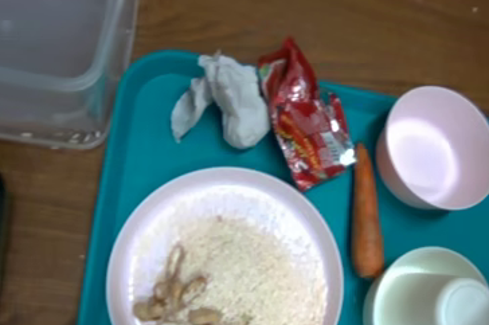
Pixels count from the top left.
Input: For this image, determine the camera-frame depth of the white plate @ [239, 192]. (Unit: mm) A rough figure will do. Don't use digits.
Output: Three hundred seventy-one millimetres
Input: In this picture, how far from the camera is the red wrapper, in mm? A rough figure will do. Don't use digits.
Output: Three hundred ninety-nine millimetres
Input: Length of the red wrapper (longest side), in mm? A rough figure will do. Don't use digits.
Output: One hundred twenty millimetres
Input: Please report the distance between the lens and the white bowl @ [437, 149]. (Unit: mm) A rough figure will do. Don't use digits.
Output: Four hundred forty-three millimetres
